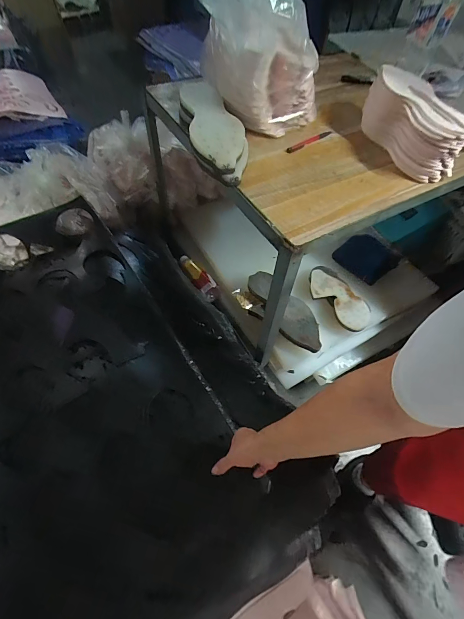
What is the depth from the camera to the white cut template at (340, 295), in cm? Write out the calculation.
Opposite edges: (310, 272), (367, 326)
Actual size across the view ≈ 22.4 cm
Size in pixels = sqrt((367 - 310)^2 + (326 - 272)^2) = 79 px
Focal length ≈ 320 px
Depth = focal length * actual size / size in pixels = 320 * 22.4 / 79 = 90.7 cm
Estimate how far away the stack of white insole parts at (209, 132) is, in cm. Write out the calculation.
Opposite edges: (179, 89), (244, 169)
Actual size across the view ≈ 19.6 cm
Size in pixels = sqrt((244 - 179)^2 + (169 - 89)^2) = 103 px
Depth = focal length * actual size / size in pixels = 320 * 19.6 / 103 = 60.9 cm
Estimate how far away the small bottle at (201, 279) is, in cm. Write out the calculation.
Opposite edges: (180, 257), (217, 297)
Actual size across the view ≈ 16.5 cm
Size in pixels = sqrt((217 - 180)^2 + (297 - 257)^2) = 54 px
Depth = focal length * actual size / size in pixels = 320 * 16.5 / 54 = 97.8 cm
